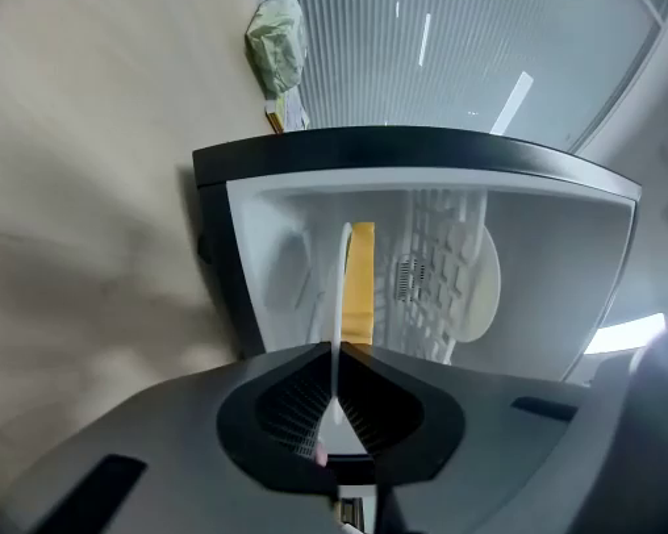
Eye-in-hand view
Query: Which is further off, point (502, 217) or point (431, 157)?
Result: point (502, 217)
Query: I'd like the distance from the camera to point (431, 133). I need it in centimeters. Leave out the unit.
Result: 8.5
Query: Please compare point (326, 84) and point (322, 175) and say which is nearer to the camera.
Result: point (322, 175)
Query: Out of point (262, 303) and point (459, 87), which one is the farther away?
Result: point (459, 87)
Query: Next, the distance between point (262, 303) and point (431, 157). I need it in centimeters. Leave out the unit.
Result: 14.0
